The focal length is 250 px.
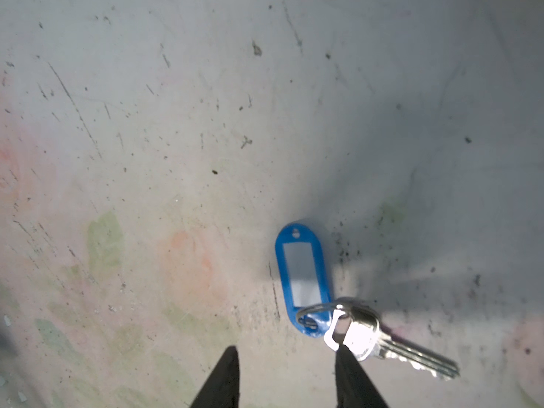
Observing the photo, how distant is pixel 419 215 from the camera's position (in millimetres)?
88

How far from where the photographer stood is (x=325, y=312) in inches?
4.26

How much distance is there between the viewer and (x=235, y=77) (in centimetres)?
10.3

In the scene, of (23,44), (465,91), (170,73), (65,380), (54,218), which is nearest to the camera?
(465,91)

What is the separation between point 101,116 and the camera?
0.134 meters

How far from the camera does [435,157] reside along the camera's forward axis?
82mm

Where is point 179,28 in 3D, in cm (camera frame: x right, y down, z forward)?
(-3.7, -6.7, 10.8)

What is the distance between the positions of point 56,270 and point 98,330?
50mm

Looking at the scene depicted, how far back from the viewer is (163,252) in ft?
0.458

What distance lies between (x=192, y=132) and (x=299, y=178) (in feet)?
0.174

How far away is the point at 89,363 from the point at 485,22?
0.290 m

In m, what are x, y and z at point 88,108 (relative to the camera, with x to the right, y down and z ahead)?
(-0.095, -0.046, 0.136)

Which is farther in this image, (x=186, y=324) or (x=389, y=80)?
(x=186, y=324)

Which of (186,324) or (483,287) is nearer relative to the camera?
(483,287)

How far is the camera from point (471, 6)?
72 mm

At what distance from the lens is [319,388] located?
12.1cm

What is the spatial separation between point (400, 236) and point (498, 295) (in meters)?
0.038

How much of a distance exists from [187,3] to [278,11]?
0.128 ft

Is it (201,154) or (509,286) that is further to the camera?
(201,154)

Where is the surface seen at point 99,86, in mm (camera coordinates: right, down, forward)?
(-85, -54, 130)

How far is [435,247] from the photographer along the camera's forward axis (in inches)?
3.47

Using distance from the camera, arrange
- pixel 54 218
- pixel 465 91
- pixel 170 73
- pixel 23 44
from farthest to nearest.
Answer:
pixel 54 218 > pixel 23 44 > pixel 170 73 > pixel 465 91

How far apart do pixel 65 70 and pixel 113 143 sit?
1.64 inches
